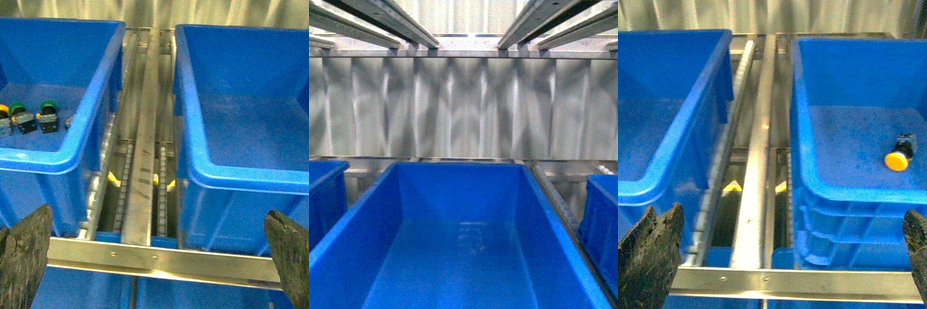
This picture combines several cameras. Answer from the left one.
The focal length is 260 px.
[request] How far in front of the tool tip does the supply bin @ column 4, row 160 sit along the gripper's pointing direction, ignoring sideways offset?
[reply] 13.5 centimetres in the pointing direction.
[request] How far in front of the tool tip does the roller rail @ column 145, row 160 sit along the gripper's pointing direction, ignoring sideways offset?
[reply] 33.4 centimetres in the pointing direction.
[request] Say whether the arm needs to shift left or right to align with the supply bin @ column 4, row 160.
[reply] Left, judging by the image.
